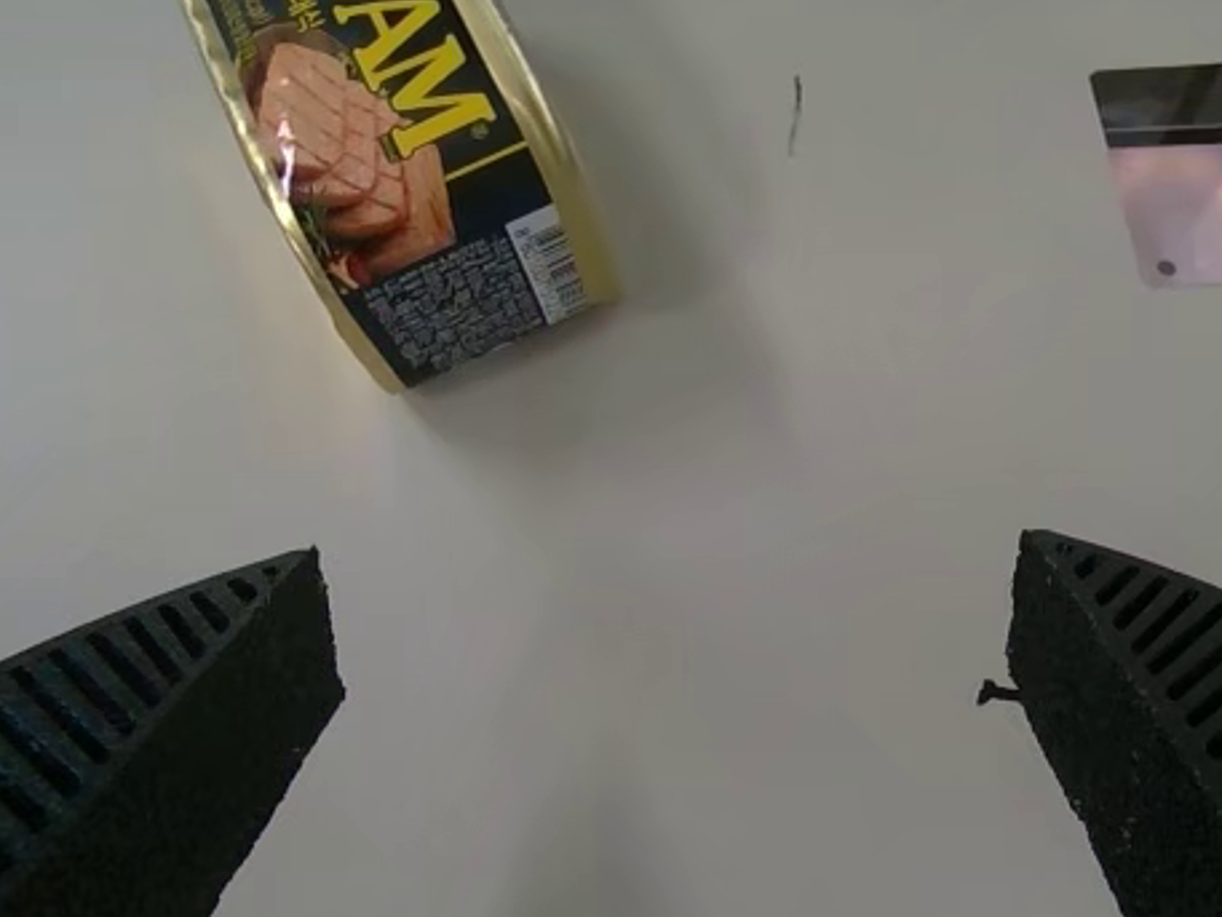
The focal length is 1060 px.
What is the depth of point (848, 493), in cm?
20.7
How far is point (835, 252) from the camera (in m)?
0.226
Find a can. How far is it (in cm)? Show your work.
Position in the image: (405, 143)
Edge pixels: (255, 173), (522, 56)
Span in the image = sqrt((522 - 255)^2 + (173 - 56)^2) = 292 px
Real span ≈ 4.9 cm
Depth = focal length * real span / span in the image = 1060 * 4.9 / 292 = 17.8 cm
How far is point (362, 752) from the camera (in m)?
0.193
